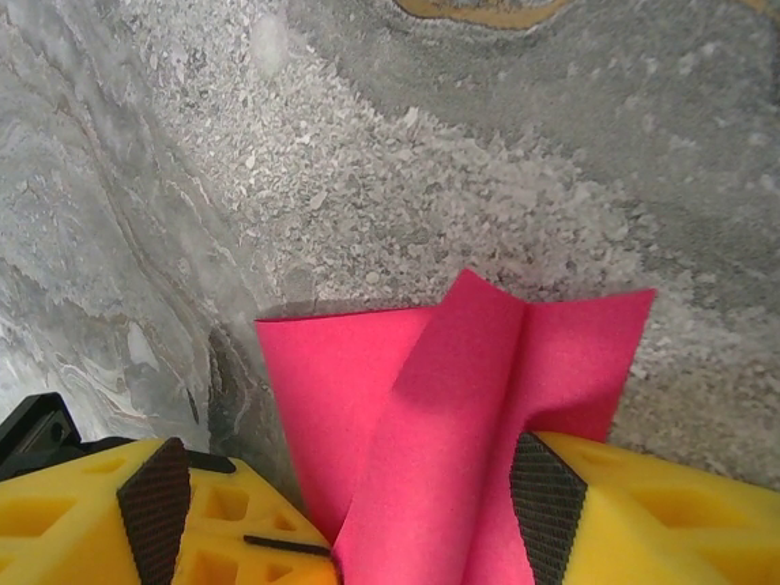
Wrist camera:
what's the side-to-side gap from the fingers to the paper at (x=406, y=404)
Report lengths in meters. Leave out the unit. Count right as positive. 0.011
